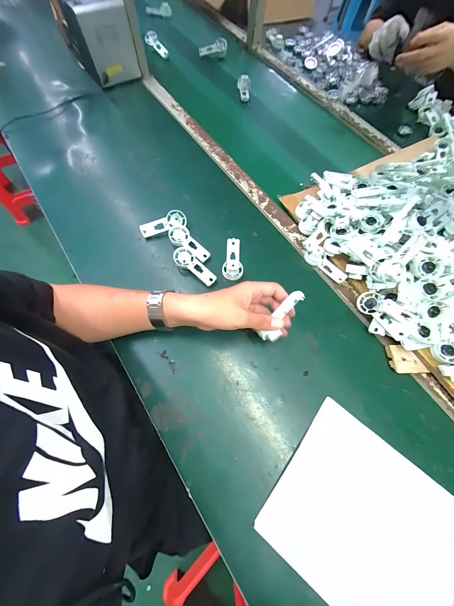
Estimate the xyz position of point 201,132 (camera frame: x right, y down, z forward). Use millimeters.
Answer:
(-65, -441, 569)

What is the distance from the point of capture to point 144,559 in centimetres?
40.1

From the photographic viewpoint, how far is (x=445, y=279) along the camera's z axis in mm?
350

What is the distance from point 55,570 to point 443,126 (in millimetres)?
1155

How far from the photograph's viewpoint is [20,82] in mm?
747

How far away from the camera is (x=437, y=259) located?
36.1 centimetres

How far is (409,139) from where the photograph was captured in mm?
686

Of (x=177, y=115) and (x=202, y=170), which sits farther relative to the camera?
(x=177, y=115)

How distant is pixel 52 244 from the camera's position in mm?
1314

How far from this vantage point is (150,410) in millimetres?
340

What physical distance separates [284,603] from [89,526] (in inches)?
10.75

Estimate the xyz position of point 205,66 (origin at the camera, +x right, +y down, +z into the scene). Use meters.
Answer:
(-0.075, -0.803, 0.747)

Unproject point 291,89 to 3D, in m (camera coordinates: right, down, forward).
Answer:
(0.212, -0.709, 0.727)

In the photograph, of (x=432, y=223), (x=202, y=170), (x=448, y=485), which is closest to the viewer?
(x=448, y=485)

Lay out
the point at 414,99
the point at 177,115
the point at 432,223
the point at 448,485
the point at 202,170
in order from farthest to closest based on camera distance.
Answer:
the point at 414,99
the point at 177,115
the point at 202,170
the point at 432,223
the point at 448,485

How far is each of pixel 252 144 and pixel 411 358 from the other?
28.21 inches

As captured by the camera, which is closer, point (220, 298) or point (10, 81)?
point (220, 298)

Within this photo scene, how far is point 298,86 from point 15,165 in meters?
1.56

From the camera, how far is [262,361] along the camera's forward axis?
377 millimetres

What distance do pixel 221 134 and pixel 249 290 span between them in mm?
701

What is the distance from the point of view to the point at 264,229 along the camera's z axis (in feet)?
1.55

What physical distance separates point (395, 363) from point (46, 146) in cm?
102.4

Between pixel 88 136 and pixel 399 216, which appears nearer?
pixel 399 216
